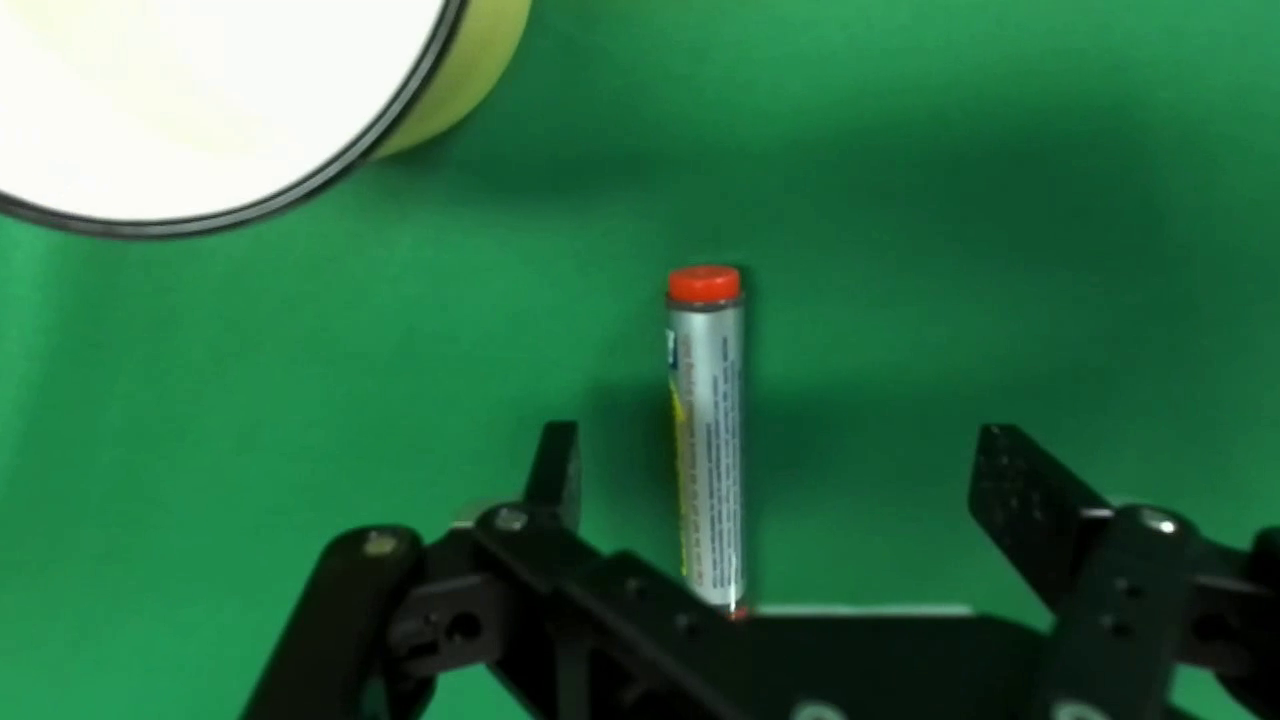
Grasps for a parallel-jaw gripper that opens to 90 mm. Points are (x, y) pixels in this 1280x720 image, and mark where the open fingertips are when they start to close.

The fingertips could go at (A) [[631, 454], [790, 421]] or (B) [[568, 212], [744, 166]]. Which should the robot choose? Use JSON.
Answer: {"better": "A", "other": "misses"}

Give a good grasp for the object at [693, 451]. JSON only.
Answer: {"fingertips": [[632, 443], [785, 434]]}

